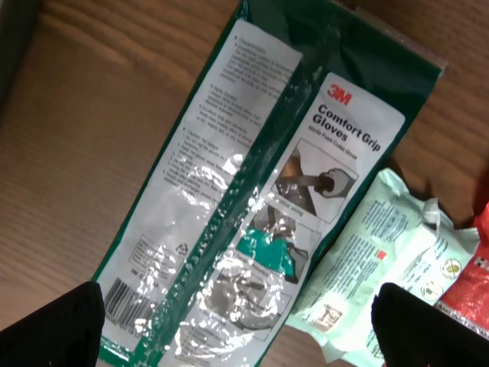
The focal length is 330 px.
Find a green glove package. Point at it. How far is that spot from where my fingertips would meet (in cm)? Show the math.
Where the fingertips would meet: at (232, 301), depth ≈ 9.5 cm
Green glove package: at (309, 95), depth ≈ 21.1 cm
Forward = object depth − fingertip depth = 21.1 − 9.5 = 11.6 cm
Right of the fingertips ≈ 4.8 cm
Down from the fingertips ≈ -9.0 cm
Total distance = √(forward² + right² + down²) = √(11.6² + 4.8² + (-9.0)²) = 15.4 cm
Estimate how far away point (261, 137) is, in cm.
21.4
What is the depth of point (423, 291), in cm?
21.4
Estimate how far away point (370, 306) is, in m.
0.219
